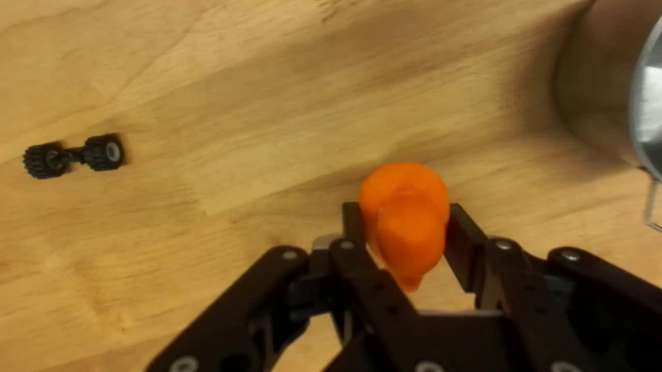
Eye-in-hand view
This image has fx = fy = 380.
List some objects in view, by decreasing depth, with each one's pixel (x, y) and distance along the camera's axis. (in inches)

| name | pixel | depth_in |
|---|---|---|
| black toy wheel axle | [103, 152] | 8.6 |
| metal cup | [608, 75] | 5.9 |

